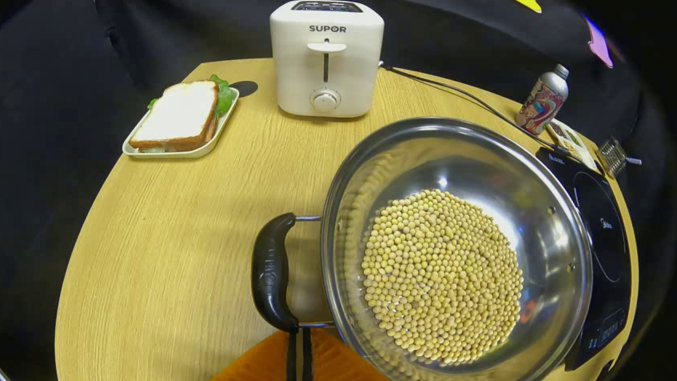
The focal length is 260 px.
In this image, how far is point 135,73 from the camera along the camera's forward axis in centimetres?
40.8

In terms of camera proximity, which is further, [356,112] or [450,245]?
[356,112]

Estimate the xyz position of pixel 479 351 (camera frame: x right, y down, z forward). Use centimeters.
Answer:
(12.7, 14.5, 15.0)

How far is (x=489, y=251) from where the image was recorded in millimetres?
214

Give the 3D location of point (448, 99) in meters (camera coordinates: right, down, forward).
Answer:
(0.194, -0.182, 0.391)

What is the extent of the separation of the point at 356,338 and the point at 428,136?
0.610 feet

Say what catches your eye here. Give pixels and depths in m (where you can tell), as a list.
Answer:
- induction cooktop [604, 250]
- pot [456, 262]: 0.205 m

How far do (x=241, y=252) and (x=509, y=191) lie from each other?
0.269 m

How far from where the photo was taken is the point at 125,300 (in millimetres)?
141

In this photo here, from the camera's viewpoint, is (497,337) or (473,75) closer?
(497,337)

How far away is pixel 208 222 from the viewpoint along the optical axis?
20.2 centimetres

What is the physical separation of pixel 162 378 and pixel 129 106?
1.992 ft

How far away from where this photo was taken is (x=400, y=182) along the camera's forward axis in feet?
0.751

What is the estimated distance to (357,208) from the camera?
0.628ft

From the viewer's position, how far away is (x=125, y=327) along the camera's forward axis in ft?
0.411

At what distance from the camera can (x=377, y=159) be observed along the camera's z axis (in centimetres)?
19.6

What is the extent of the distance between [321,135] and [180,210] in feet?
0.582

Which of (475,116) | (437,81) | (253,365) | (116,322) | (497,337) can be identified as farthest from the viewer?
(437,81)
